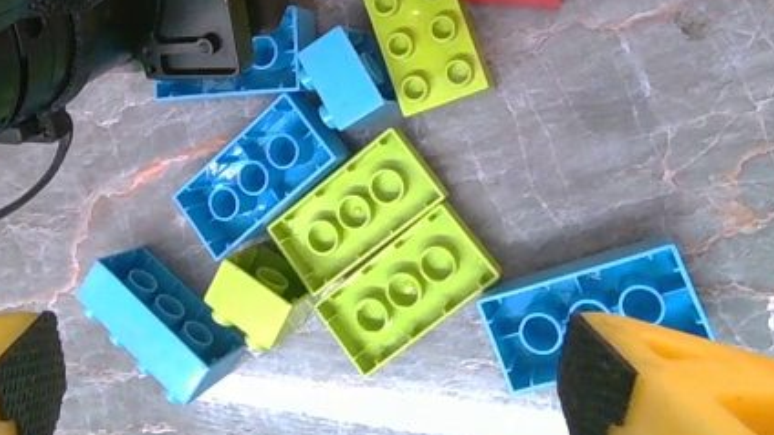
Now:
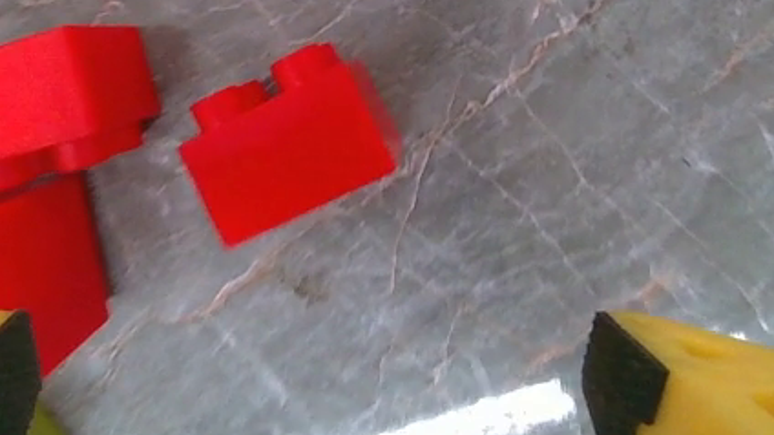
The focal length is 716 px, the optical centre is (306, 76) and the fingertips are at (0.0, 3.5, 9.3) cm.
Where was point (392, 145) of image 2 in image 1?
out of view
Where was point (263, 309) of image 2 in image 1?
[656, 35]
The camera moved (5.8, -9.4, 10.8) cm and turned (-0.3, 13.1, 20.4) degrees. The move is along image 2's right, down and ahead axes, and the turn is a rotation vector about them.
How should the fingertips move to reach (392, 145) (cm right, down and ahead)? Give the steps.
Match in image 1: out of view, so can't triangulate
Estimated depth ≈ 12.2 cm
Right of the camera = (x - centre x) × depth / focal length = (392 - 306) × 12.2 / 716 = 1.5 cm
Down from the camera = (y - centre y) × depth / focal length = (145 - 76) × 12.2 / 716 = 1.2 cm
Offset = (right, down, depth) - fingertips = (1.5, 1.2, 12.2) - (0.0, 3.5, 9.3) = (1.5, -2.3, 2.9) cm
Between the fingers? no
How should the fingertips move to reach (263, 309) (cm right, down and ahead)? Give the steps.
Match in image 1: (656, 35)
Lens distortion: small
With the camera's turn undone = (656, 35) rotated by (0.3, -13.1, -20.4) degrees = (441, -49)
Disparity in y = -49 - 309 = -358 px
Pixels from centre = -49 - 76 = -125 px
Depth = (focal length × move down - pixels from centre × move ahead) / disparity = (716 × (-9.4) - (-125) × 10.8) / (-358) = (-6730.4 - (-1350)) / (-358) = -5380.4 / (-358) = 15.0 cm
Right of the camera = (x - centre x) × depth / focal length = (263 - 306) × 15.0 / 716 = -0.9 cm
Down from the camera = (y - centre y) × depth / focal length = (309 - 76) × 15.0 / 716 = 4.9 cm
Offset = (right, down, depth) - fingertips = (-0.9, 4.9, 15.0) - (0.0, 3.5, 9.3) = (-0.9, 1.4, 5.7) cm
Between the fingers? no
